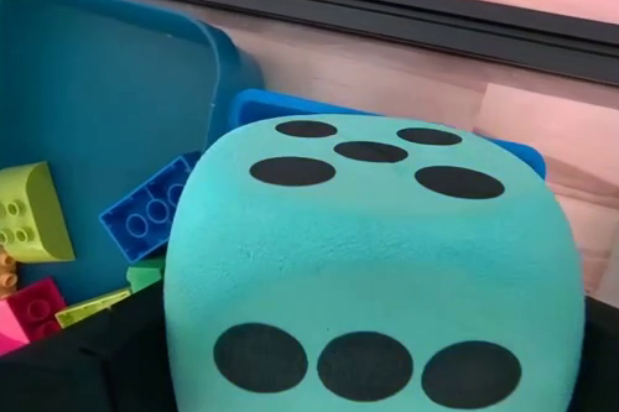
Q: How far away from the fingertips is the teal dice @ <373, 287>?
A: Roughly 4.7 centimetres
